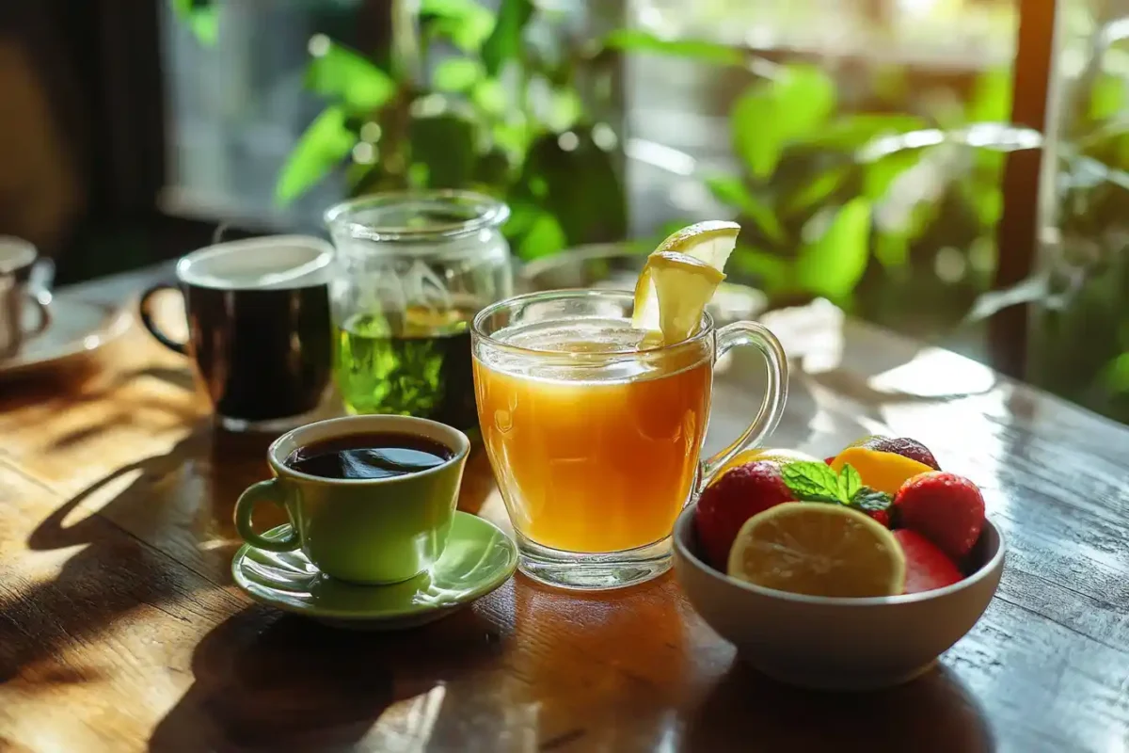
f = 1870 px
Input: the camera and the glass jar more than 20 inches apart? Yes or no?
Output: yes
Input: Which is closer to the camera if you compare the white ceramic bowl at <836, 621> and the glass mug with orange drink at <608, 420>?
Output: the white ceramic bowl
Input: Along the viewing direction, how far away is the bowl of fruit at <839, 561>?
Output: about 26.5 inches
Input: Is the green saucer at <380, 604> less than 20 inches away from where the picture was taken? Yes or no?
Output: no
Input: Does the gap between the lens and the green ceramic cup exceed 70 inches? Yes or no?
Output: no
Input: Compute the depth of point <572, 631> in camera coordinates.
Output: about 29.1 inches
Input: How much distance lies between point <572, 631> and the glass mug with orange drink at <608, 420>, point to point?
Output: about 3.4 inches
